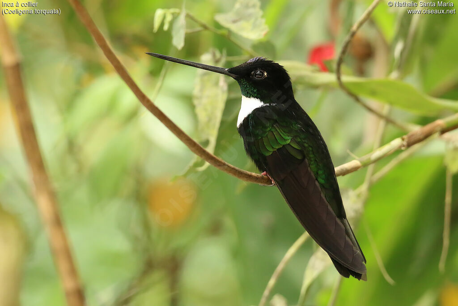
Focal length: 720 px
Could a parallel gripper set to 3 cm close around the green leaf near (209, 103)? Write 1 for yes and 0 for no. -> 1
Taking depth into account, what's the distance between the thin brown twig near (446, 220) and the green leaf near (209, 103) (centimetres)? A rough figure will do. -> I get 11 cm.
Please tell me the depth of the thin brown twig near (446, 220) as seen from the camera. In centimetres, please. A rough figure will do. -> Its depth is about 29 cm.
